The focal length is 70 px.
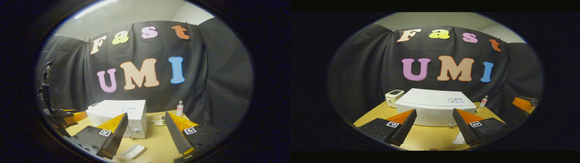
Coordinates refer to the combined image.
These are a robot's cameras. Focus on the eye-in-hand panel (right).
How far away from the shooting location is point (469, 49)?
0.61 meters

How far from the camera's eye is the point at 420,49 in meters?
0.65

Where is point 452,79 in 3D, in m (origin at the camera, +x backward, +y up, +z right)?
(-0.672, 0.033, 0.168)

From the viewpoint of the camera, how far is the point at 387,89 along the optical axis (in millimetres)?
717

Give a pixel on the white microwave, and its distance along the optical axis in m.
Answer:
(435, 106), 0.334 m

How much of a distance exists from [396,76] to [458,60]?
2.215ft

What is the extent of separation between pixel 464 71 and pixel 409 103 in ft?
1.88

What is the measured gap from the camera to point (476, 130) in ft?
0.20

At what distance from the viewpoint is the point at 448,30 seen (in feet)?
2.02

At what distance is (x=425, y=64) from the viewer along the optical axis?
0.67 meters

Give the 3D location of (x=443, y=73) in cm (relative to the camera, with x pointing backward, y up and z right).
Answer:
(-66.9, 9.5, 7.9)

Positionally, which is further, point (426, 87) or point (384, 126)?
point (426, 87)

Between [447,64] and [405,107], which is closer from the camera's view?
[405,107]

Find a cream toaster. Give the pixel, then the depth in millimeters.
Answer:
(393, 97), 537 millimeters

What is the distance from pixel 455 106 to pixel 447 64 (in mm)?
455

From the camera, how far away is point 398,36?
2.143ft

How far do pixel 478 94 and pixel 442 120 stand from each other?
0.53m

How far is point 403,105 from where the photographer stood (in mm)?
319

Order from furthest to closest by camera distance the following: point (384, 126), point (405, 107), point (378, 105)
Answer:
point (378, 105) > point (405, 107) > point (384, 126)
